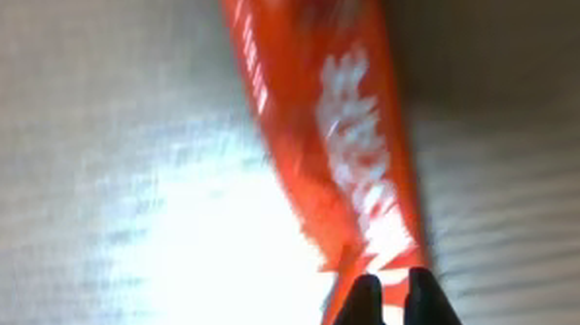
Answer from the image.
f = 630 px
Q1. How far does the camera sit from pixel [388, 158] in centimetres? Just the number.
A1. 13.0

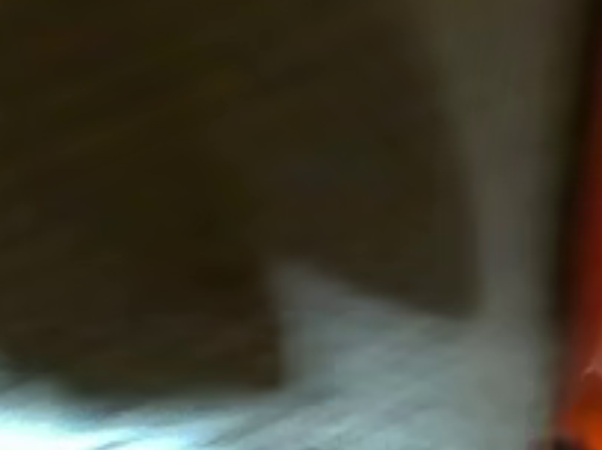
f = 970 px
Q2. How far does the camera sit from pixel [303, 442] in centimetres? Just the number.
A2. 11.2

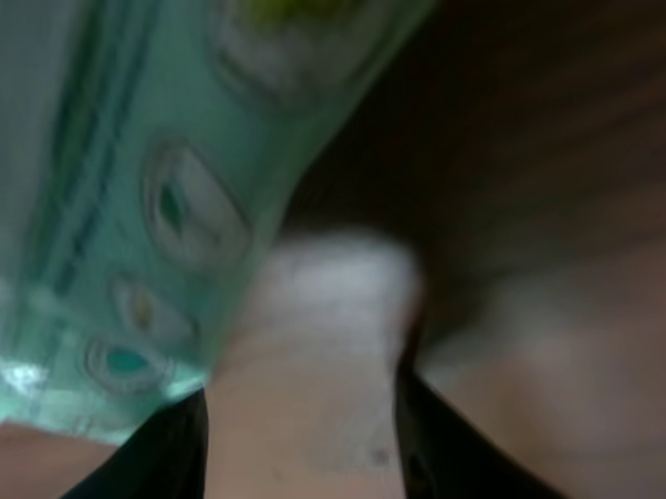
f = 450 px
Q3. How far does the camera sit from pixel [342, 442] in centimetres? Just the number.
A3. 11.6

